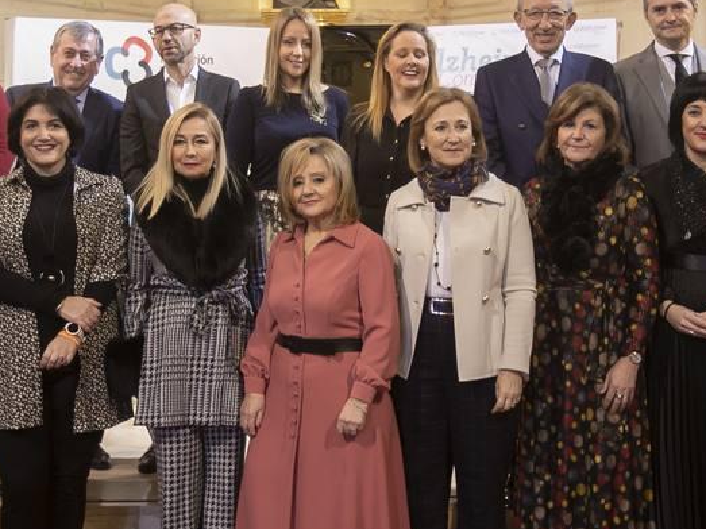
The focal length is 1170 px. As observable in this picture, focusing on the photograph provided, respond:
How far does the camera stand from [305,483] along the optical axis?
333cm

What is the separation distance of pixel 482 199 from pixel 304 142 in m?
0.53

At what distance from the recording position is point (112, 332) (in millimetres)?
3399

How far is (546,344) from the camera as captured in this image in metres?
3.43

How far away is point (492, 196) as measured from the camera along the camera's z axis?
3304mm

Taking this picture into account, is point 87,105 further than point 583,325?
Yes

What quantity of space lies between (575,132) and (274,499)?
4.37 feet

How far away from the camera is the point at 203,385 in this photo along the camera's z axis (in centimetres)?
337

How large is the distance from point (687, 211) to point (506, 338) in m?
0.63

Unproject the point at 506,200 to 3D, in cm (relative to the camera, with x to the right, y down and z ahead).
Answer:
(43, -18, 331)

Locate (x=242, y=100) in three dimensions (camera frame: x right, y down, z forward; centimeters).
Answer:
(-37, -55, 388)

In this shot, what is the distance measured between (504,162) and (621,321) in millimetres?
838

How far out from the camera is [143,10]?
12515 millimetres

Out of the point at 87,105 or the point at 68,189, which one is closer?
the point at 68,189

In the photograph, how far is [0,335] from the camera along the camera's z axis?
3298 millimetres

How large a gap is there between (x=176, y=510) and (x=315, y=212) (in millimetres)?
974

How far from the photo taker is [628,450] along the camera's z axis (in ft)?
11.2

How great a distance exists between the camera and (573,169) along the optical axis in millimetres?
3336

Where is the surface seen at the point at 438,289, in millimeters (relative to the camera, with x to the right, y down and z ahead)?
(241, 67, 3362)

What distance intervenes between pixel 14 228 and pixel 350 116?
1.19 meters
